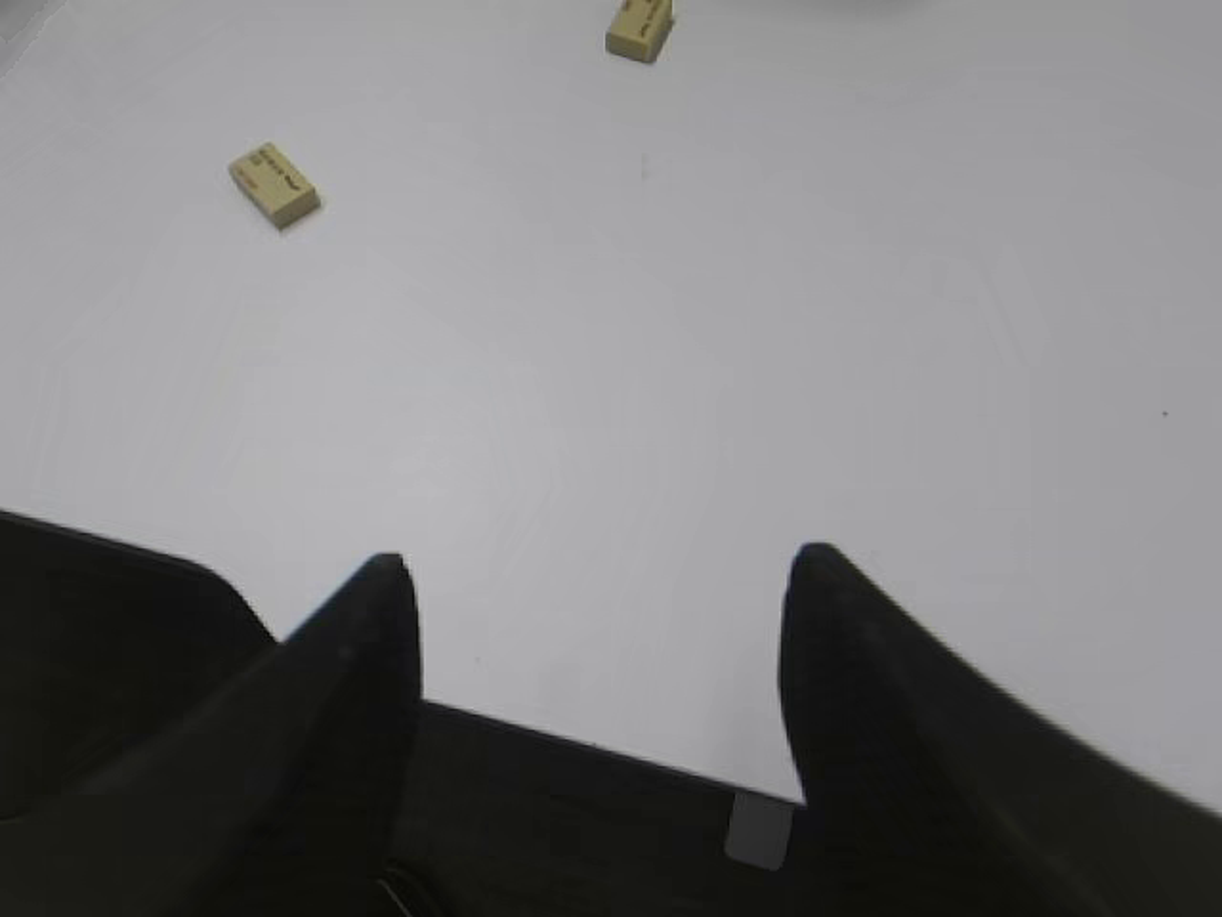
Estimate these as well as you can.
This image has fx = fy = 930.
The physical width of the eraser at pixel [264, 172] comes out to 0.022 meters.
